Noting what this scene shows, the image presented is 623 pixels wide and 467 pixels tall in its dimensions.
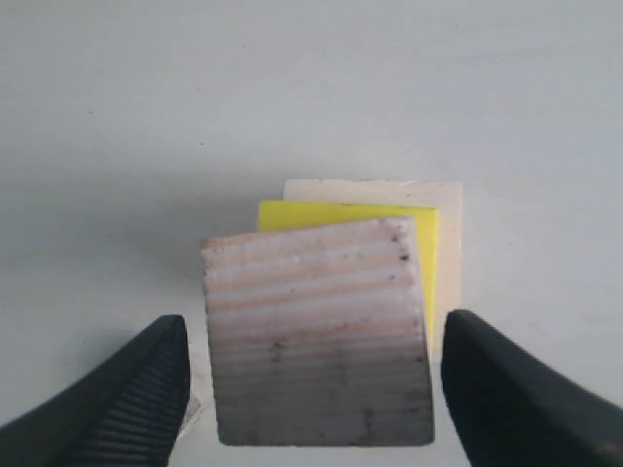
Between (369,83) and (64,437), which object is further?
(369,83)

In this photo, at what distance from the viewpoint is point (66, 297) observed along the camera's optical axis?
35.8 cm

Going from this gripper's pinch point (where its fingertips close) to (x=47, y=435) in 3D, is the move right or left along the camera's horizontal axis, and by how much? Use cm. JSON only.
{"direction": "left", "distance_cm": 3.9}

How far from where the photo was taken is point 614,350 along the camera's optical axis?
0.264 m

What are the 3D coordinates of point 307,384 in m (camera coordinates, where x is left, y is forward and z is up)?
(0.001, 0.101, -0.036)

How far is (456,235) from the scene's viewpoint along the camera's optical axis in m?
0.209

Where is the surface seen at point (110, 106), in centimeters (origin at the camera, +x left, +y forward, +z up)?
(14.6, 35.2, 7.9)

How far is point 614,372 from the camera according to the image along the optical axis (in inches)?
10.36

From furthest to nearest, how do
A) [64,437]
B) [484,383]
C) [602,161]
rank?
[602,161], [484,383], [64,437]

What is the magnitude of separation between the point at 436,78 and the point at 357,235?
22.3 cm

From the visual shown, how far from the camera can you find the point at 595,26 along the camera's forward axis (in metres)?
0.272

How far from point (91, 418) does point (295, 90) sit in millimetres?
269

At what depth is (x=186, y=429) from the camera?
1.011 feet

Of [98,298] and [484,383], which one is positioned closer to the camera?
[484,383]

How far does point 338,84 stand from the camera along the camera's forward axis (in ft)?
1.013

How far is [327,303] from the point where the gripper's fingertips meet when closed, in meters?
0.025

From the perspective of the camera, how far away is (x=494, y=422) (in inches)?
3.56

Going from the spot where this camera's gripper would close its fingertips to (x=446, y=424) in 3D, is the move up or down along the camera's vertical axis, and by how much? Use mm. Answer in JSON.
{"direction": "down", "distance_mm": 90}

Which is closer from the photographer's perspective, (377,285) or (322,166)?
(377,285)

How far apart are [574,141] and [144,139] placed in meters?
0.277

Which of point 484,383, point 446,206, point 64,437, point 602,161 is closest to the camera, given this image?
point 64,437

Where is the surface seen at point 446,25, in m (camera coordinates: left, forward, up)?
(-0.082, 0.293, 0.115)

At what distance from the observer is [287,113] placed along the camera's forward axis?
0.317 metres

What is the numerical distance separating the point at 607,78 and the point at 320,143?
167 millimetres

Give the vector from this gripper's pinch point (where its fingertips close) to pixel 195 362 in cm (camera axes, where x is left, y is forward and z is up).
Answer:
(7.9, 20.2, -6.5)

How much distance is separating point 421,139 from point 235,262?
0.704 ft

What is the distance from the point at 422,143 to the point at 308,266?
0.211 metres
